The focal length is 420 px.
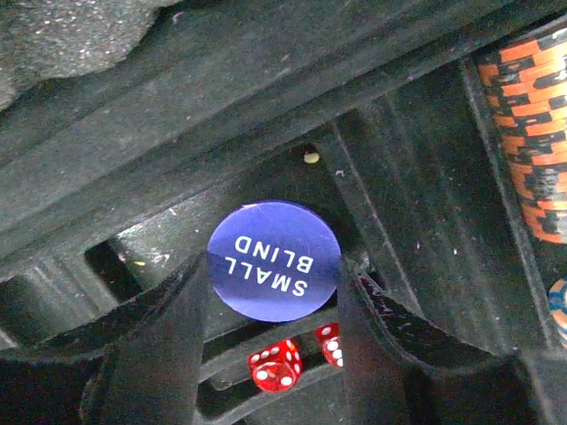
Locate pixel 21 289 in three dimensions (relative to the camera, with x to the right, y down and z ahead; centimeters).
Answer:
(-10.7, 3.1, 17.3)

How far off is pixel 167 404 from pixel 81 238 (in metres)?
0.067

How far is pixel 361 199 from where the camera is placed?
144 mm

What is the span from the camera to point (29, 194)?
10.3 cm

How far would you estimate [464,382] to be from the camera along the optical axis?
0.043m

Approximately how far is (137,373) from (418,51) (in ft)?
0.318

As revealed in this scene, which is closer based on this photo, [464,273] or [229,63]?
[229,63]

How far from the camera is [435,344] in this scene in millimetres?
73

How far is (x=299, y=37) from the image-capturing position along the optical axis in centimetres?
8.8

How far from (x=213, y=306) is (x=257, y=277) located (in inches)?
1.95

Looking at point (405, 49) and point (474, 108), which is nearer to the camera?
point (405, 49)

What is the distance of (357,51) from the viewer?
9.4cm

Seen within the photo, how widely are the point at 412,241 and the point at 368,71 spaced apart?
0.079 meters

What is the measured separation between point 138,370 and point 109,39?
0.234ft

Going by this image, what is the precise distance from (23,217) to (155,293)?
1.47 inches

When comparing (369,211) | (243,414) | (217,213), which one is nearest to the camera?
(369,211)

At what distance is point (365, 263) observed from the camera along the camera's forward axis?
170 millimetres

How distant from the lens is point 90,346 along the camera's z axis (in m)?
0.071

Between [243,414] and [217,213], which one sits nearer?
[217,213]

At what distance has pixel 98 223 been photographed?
13.2 cm

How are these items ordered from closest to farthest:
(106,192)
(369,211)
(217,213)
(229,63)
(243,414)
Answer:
1. (229,63)
2. (106,192)
3. (369,211)
4. (217,213)
5. (243,414)

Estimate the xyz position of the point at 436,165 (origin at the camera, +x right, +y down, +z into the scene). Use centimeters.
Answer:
(5.7, -1.8, 15.5)

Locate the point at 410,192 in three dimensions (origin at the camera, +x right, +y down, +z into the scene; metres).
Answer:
(0.049, -0.008, 0.161)
